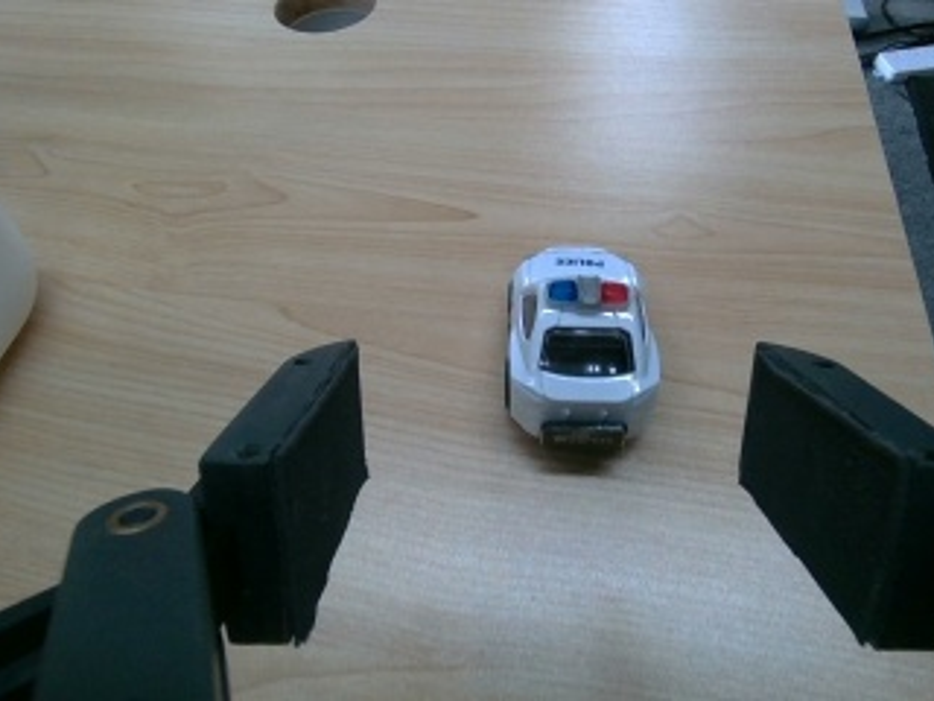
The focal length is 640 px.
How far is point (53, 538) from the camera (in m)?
0.169
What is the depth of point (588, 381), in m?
0.160
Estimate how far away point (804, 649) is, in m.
0.150
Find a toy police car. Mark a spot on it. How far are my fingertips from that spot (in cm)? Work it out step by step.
Where the fingertips would meet: at (548, 386), depth ≈ 11.2 cm
Toy police car: at (582, 372), depth ≈ 16.2 cm
Ahead = object depth − fingertip depth = 16.2 − 11.2 = 5.0 cm
Right of the fingertips ≈ 1.3 cm
Down from the fingertips ≈ -0.1 cm
Distance = √(ahead² + right² + down²) = √(5.0² + 1.3² + (-0.1)²) = 5.2 cm
